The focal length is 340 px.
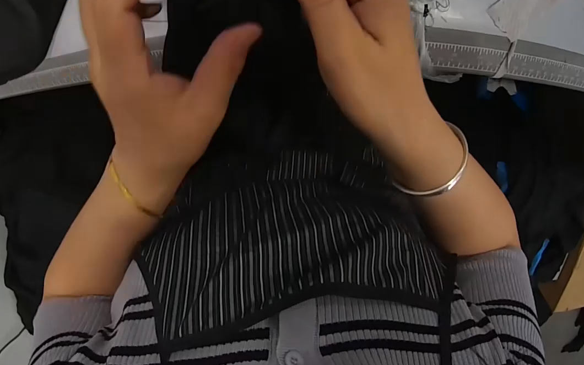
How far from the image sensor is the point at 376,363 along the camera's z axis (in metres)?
0.168

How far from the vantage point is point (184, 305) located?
19.1 cm

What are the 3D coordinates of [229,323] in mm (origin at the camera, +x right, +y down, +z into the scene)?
(-34, 82, 183)

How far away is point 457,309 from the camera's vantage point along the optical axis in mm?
203

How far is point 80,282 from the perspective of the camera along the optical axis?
258mm

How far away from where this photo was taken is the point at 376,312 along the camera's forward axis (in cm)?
19.7

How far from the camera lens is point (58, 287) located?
0.864 ft

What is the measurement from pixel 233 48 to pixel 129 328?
0.590 ft

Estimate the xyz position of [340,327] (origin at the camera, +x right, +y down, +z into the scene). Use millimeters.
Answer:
(32, 85, 189)

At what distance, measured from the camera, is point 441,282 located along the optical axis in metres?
0.222

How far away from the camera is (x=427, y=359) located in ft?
0.572

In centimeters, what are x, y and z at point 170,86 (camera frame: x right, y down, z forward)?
(-6.5, -5.3, 17.2)

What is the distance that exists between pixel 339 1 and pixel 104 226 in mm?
241

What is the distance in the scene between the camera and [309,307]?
0.194 metres
